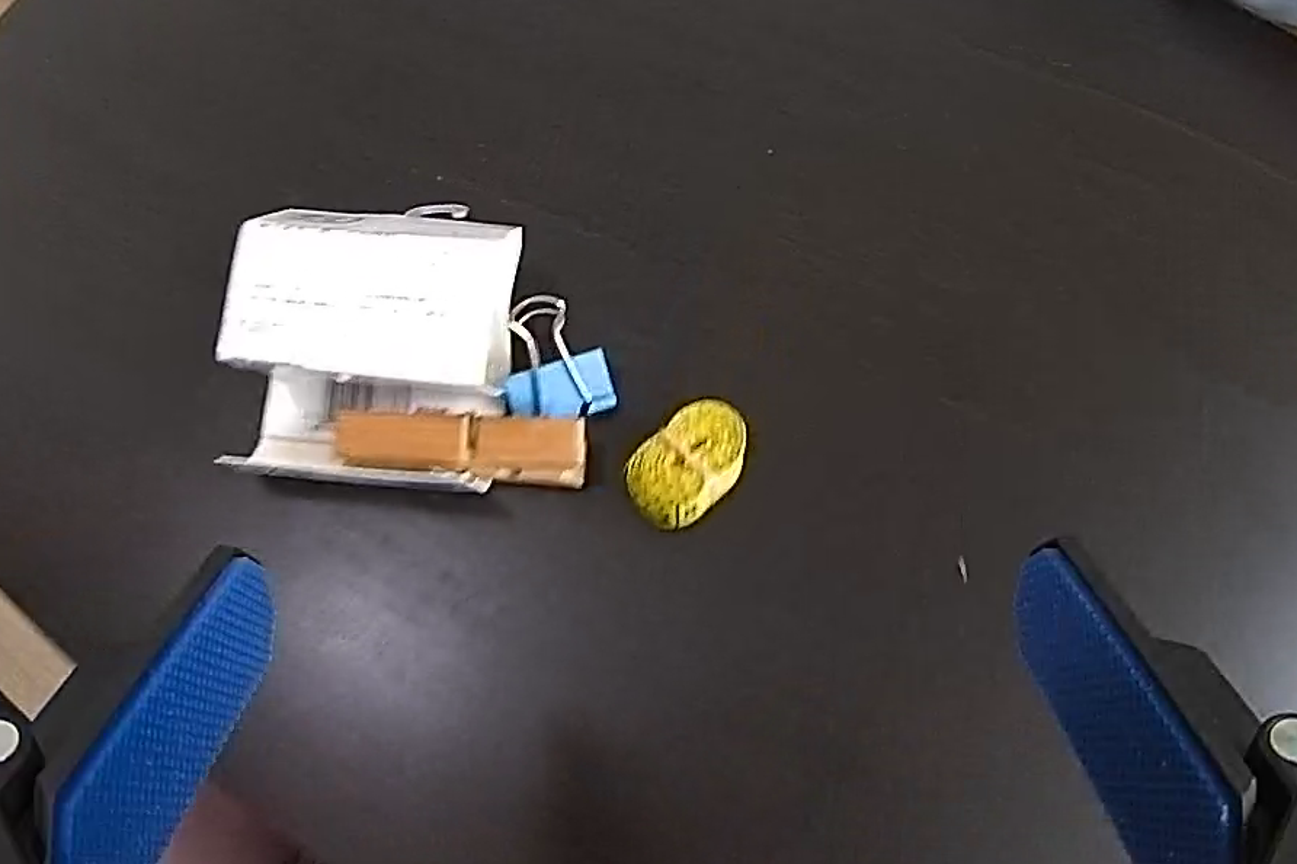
Q: i want the blue binder clip at <563, 383> where the yellow scrap at <685, 463> is. how far left/right, up/down and forward/back in camera terms? Answer in millimeters.
A: 29 millimetres right, 17 millimetres down and 14 millimetres back
Q: if the fingers only open to 10 millimetres, is the yellow scrap at <685, 463> too wide for them? Reply YES or NO.
A: YES
